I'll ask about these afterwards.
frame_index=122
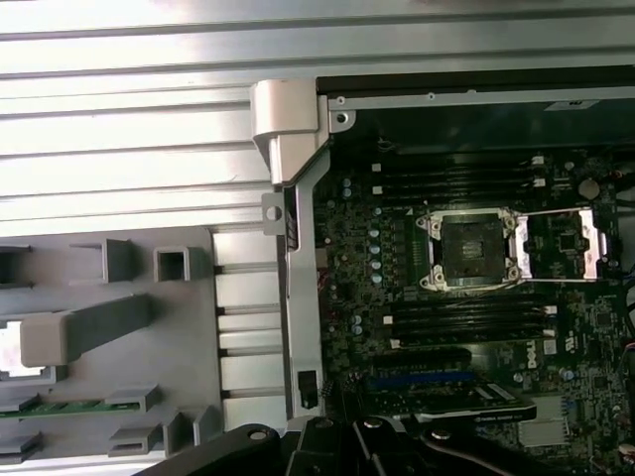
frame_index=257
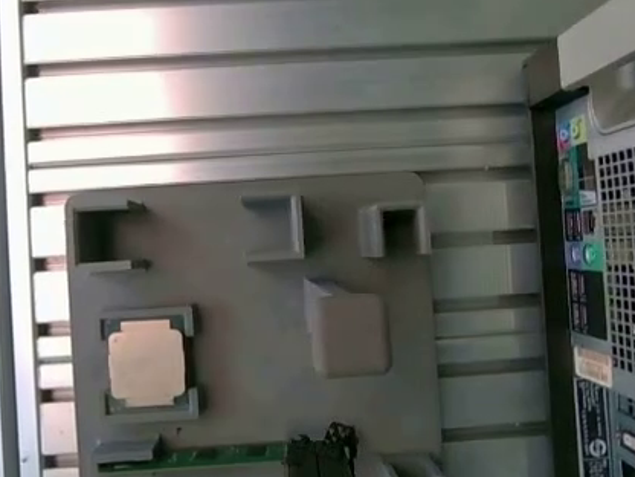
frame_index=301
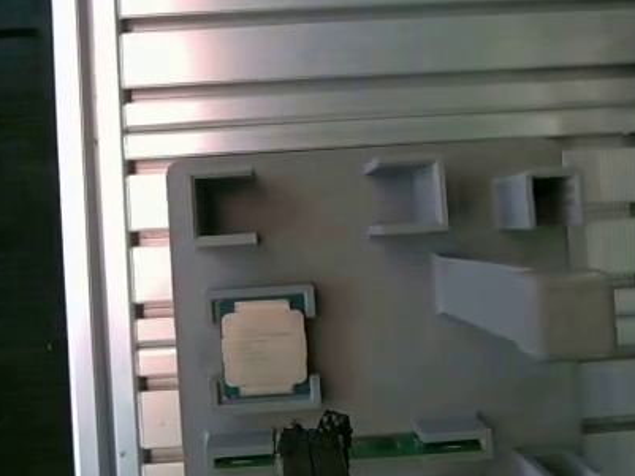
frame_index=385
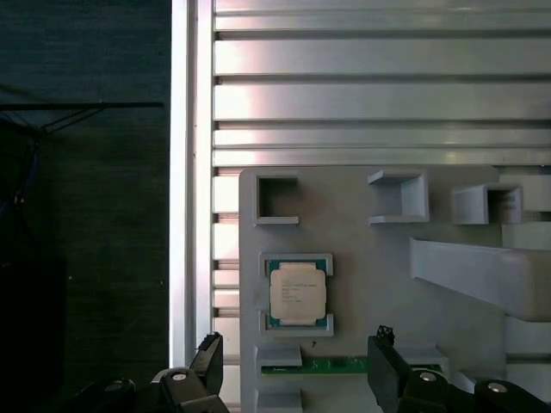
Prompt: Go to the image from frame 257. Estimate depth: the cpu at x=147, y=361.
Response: 343 mm

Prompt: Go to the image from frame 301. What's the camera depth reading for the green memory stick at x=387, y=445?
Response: 337 mm

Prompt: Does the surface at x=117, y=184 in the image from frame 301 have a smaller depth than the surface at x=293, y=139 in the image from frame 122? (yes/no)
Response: no

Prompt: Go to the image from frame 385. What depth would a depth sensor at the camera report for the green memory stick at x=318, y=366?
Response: 263 mm

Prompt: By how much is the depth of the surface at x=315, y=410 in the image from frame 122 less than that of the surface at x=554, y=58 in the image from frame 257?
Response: 126 mm

